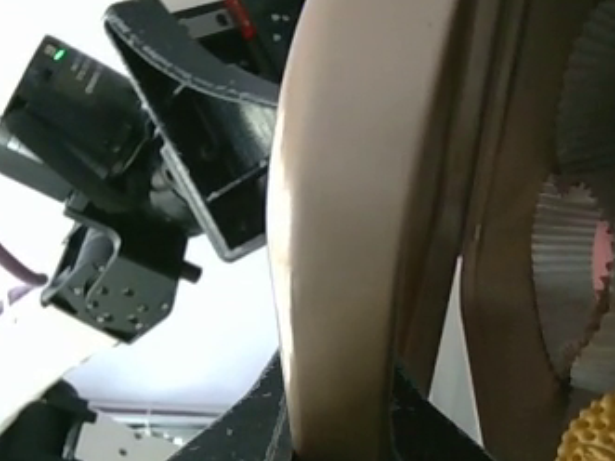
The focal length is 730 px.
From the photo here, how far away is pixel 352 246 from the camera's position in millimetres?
79

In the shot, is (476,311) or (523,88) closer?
(523,88)

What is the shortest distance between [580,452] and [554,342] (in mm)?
60

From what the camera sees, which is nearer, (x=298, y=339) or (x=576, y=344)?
(x=298, y=339)

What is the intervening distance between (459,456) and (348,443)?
0.050ft

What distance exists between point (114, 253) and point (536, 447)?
24.6 centimetres

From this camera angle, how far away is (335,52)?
8.0cm

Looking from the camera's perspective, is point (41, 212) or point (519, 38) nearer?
point (519, 38)

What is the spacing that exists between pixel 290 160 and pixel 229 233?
188 millimetres

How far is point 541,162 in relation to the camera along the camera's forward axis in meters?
0.257

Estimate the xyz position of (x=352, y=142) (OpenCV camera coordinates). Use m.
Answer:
(0.005, -0.009, 0.079)

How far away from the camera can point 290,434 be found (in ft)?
0.303

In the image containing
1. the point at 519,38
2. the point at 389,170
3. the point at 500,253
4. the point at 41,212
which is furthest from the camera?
the point at 41,212

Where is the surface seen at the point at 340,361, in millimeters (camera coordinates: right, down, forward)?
(4, 15, 85)

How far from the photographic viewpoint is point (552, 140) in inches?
9.91

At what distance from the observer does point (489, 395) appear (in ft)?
0.798

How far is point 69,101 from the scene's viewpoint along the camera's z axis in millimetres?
349

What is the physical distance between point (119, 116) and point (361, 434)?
29.3cm

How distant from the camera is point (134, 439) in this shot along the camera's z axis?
62.3 cm

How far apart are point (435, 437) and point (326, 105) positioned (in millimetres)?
43

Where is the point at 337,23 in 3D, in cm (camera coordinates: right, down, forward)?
(0.3, -2.3, 8.1)

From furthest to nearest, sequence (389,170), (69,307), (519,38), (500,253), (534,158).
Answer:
(69,307) → (500,253) → (534,158) → (519,38) → (389,170)

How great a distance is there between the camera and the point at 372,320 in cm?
8.2
